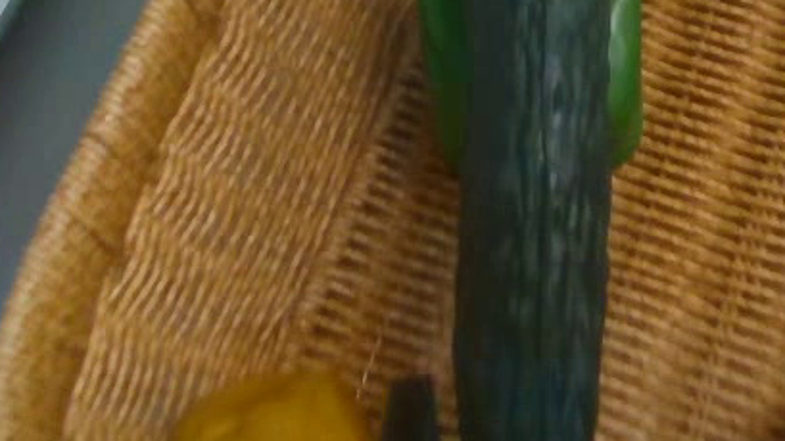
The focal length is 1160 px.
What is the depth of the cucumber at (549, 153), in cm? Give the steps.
Physical span ≈ 3.4 cm
Edge pixels: (461, 153), (610, 154)
Span in pixels = √((610 − 461)² + (154 − 153)²) = 149 px
Depth = focal length × physical span / span in pixels = 1160 × 3.4 / 149 = 26.5 cm
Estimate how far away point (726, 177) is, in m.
0.338
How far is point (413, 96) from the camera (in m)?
0.356
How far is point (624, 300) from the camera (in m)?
0.327
